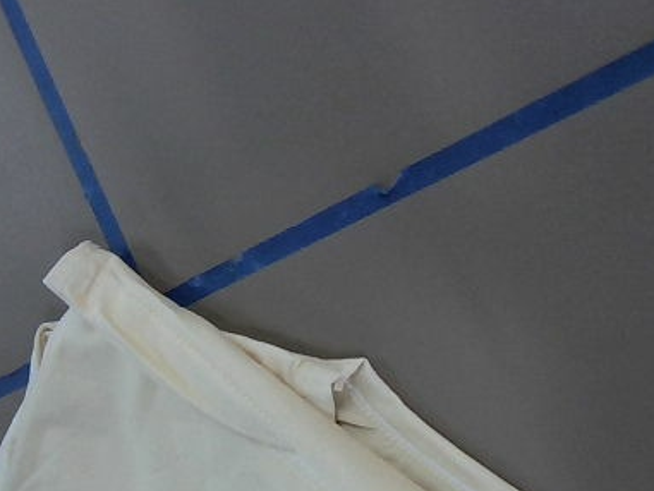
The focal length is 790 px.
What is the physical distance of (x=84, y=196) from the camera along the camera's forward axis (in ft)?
1.191

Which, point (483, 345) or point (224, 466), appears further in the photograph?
point (224, 466)

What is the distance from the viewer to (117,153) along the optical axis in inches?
13.84

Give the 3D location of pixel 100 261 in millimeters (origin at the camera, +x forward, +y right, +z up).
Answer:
(352, -100, -7)

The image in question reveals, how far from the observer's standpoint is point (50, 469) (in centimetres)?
38.6

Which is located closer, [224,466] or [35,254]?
[224,466]

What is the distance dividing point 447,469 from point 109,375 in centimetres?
16.0

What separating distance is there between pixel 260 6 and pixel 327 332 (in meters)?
0.130

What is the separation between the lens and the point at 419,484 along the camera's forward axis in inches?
11.96

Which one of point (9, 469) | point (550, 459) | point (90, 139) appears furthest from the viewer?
point (9, 469)

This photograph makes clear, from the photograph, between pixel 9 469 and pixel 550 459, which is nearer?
pixel 550 459

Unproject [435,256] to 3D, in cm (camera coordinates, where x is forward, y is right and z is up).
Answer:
(29.0, 4.0, -0.4)

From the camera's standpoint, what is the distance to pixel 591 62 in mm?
262

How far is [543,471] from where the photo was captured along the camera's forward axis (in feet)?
0.924

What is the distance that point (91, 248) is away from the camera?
0.354 m

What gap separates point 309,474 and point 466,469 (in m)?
0.065

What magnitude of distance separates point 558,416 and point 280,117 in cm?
15.3

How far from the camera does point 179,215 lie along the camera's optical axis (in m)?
0.338

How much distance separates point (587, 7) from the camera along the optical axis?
0.847 ft

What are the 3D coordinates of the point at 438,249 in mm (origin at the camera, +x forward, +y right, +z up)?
(289, 41, -2)

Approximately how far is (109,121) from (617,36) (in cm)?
21.1

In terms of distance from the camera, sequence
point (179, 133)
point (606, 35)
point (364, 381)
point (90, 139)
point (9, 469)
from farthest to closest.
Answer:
point (9, 469), point (90, 139), point (179, 133), point (364, 381), point (606, 35)

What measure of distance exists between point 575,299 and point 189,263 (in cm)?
15.9
